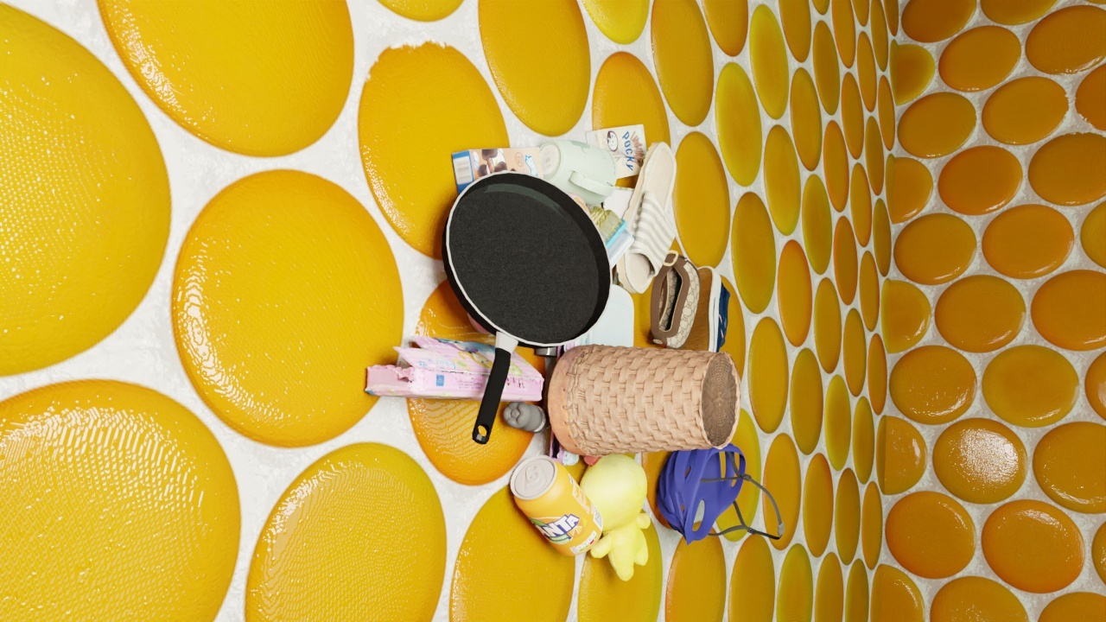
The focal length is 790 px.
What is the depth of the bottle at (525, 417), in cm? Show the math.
Edges: (503, 411), (548, 422)
True size parallel to the image plane ~ 6.2 cm
Size in pixels = sqrt((548 - 503)**2 + (422 - 411)**2) = 46 px
Depth = focal length * true size / size in pixels = 790 * 6.2 / 46 = 106.5 cm
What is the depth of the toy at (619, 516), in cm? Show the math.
Edges: (610, 454), (626, 581)
True size parallel to the image plane ~ 19.1 cm
Size in pixels = sqrt((626 - 610)**2 + (581 - 454)**2) = 128 px
Depth = focal length * true size / size in pixels = 790 * 19.1 / 128 = 117.9 cm
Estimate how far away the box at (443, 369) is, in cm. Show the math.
Edges: (367, 368), (541, 375)
True size parallel to the image plane ~ 20.3 cm
Size in pixels = sqrt((541 - 367)**2 + (375 - 368)**2) = 174 px
Depth = focal length * true size / size in pixels = 790 * 20.3 / 174 = 92.2 cm
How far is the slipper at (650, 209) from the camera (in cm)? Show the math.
Edges: (661, 142), (640, 293)
True size parallel to the image plane ~ 24.3 cm
Size in pixels = sqrt((661 - 640)**2 + (293 - 142)**2) = 152 px
Depth = focal length * true size / size in pixels = 790 * 24.3 / 152 = 126.3 cm
